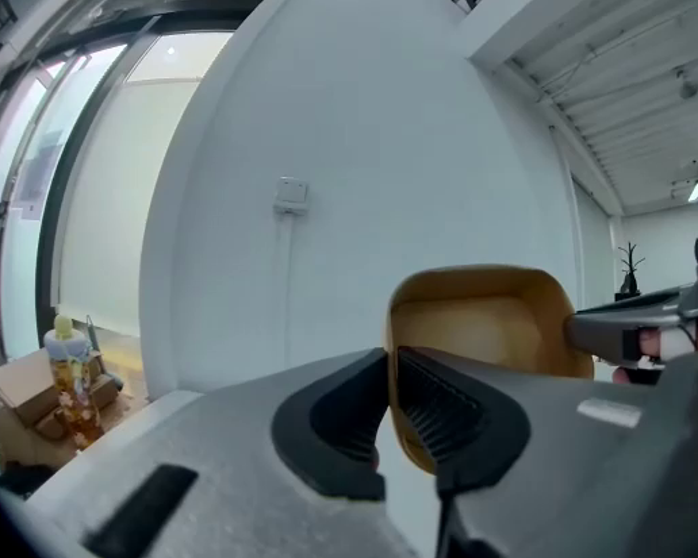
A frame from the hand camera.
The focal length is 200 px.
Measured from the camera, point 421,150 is 0.606 m away.
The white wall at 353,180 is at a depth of 0.554 m.
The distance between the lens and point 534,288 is 0.136 m.
